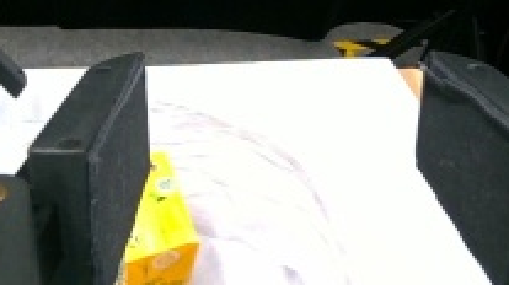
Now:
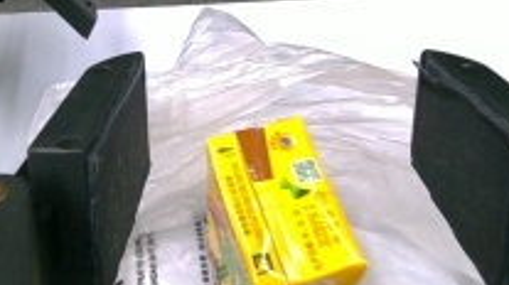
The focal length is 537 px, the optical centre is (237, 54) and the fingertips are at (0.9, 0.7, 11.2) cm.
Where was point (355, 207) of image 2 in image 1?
[209, 220]
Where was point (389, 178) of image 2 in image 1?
[233, 198]
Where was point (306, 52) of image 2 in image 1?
[173, 106]
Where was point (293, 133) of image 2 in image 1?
[158, 161]
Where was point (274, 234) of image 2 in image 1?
[142, 224]
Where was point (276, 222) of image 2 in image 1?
[144, 216]
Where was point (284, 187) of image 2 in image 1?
[150, 195]
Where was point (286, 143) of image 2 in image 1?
[154, 167]
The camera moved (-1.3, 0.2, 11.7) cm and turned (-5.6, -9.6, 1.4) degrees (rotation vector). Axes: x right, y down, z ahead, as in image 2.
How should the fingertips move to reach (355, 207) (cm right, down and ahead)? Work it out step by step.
In image 1: (209, 220)
Lens distortion: small
Without the rotation = (209, 220) rotated by (5.6, 9.6, -1.4) degrees = (302, 164)
Parallax in x = 302 − 355 = -53 px
Pixels from centre = 302 − 237 = 65 px
Depth = (focal length × move right − pixels from centre × move ahead) ÷ parallax = (537 × (-1.3) − 65 × 11.7) ÷ (-53) = (-698.1 − 760.5) ÷ (-53) = -1458.6 ÷ (-53) = 27.5 cm
Right of the camera = (x − centre x) × depth ÷ focal length = (355 − 237) × 27.5 ÷ 537 = 6.0 cm
Down from the camera = (y − centre y) × depth ÷ focal length = (207 − 54) × 27.5 ÷ 537 = 7.8 cm
From the fingertips = (right, down, depth) − fingertips = (6.0, 7.8, 27.5) − (0.9, 0.7, 11.2) = (5.1, 7.1, 16.3) cm
If I closed now, would that point be between the fingertips? no
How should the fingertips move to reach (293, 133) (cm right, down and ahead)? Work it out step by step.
In image 1: (158, 161)
Lens distortion: small
Without the rotation = (158, 161) rotated by (5.6, 9.6, -1.4) degrees = (251, 107)
Parallax in x = 251 − 293 = -42 px
Pixels from centre = 251 − 237 = 14 px
Depth = (focal length × move right − pixels from centre × move ahead) ÷ parallax = (537 × (-1.3) − 14 × 11.7) ÷ (-42) = (-698.1 − 163.8) ÷ (-42) = -861.9 ÷ (-42) = 20.5 cm
Right of the camera = (x − centre x) × depth ÷ focal length = (293 − 237) × 20.5 ÷ 537 = 2.1 cm
Down from the camera = (y − centre y) × depth ÷ focal length = (133 − 54) × 20.5 ÷ 537 = 3.0 cm
From the fingertips = (right, down, depth) − fingertips = (2.1, 3.0, 20.5) − (0.9, 0.7, 11.2) = (1.2, 2.3, 9.3) cm
If I closed now, would that point be between the fingertips? no
